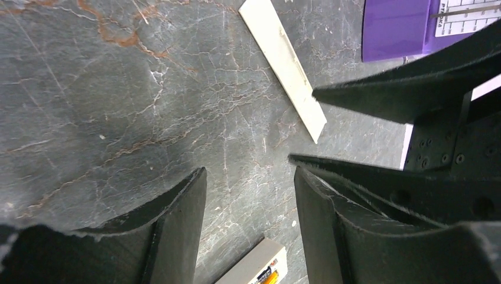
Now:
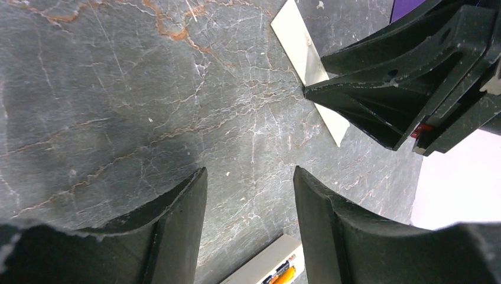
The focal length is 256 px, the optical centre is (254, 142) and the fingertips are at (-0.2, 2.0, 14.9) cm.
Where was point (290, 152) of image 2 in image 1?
[266, 155]
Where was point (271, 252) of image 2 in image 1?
[252, 259]
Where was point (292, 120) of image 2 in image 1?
[266, 121]
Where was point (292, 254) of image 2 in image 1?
[273, 259]
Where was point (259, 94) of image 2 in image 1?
[227, 98]
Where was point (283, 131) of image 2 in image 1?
[256, 133]
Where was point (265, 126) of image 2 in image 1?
[236, 130]
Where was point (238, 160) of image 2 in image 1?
[209, 169]
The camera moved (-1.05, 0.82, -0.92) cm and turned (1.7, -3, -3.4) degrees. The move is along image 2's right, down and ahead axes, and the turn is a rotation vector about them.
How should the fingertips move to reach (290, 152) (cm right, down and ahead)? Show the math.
In image 1: (266, 155)
Lens distortion: small
With the camera's turn undone = (266, 155) rotated by (-1.7, 3, 3.4) degrees = (278, 164)
Shift in x = 278 - 290 = -12 px
Pixels from centre = 278 - 254 = 24 px
Depth = (focal length * move right - pixels from centre * move ahead) / shift = (256 * (-1.05) - 24 * (-0.92)) / (-12) = (-268.8 - (-22.08)) / (-12) = -246.72 / (-12) = 20.6 cm
Right of the camera = (x - centre x) * depth / focal length = (290 - 254) * 20.6 / 256 = 2.9 cm
Down from the camera = (y - centre y) * depth / focal length = (152 - 142) * 20.6 / 256 = 0.8 cm
From the fingertips = (right, down, depth) - fingertips = (2.9, 0.8, 20.6) - (-0.2, 2.0, 14.9) = (3.1, -1.2, 5.7) cm
Between the fingers? no
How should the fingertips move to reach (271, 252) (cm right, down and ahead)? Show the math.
In image 1: (252, 259)
Lens distortion: small
With the camera's turn undone = (252, 259) rotated by (-1.7, 3, 3.4) degrees = (258, 268)
Shift in y = 268 - 252 = 16 px
Pixels from centre = 268 - 142 = 126 px
Depth = (focal length * move down - pixels from centre * move ahead) / shift = (256 * 0.82 - 126 * (-0.92)) / 16 = (209.92 - (-115.92)) / 16 = 325.84 / 16 = 20.4 cm
Right of the camera = (x - centre x) * depth / focal length = (271 - 254) * 20.4 / 256 = 1.4 cm
Down from the camera = (y - centre y) * depth / focal length = (252 - 142) * 20.4 / 256 = 8.8 cm
From the fingertips = (right, down, depth) - fingertips = (1.4, 8.8, 20.4) - (-0.2, 2.0, 14.9) = (1.6, 6.8, 5.5) cm
Between the fingers? no
